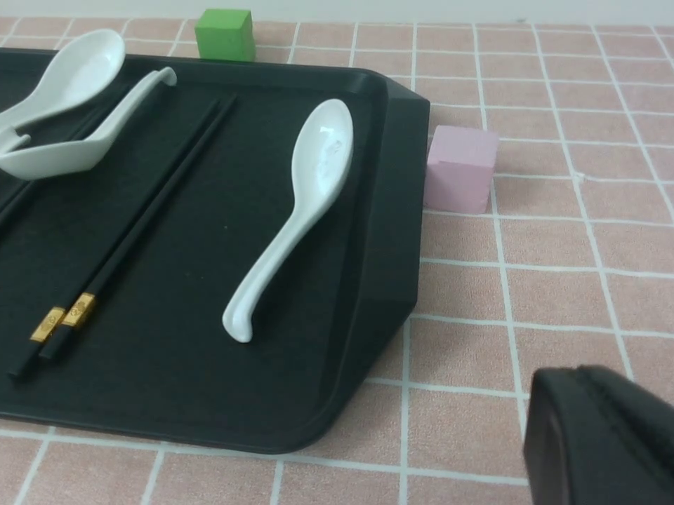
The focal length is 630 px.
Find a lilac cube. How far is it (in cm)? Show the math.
Location: (463, 146)
Edge pixels: (452, 211), (467, 128)
Size in the image = √((467 − 452)² + (211 − 128)²) = 84 px
Physical size ≈ 5.0 cm
Distance from the camera = focal length × physical size / size in the image = 630 × 5.0 / 84 = 37.5 cm
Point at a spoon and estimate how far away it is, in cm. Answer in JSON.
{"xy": [323, 148], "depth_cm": 38.4}
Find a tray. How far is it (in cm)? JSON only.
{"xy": [157, 379], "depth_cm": 29.2}
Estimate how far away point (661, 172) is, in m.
0.400
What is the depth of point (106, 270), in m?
0.338
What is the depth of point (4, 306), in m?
0.326
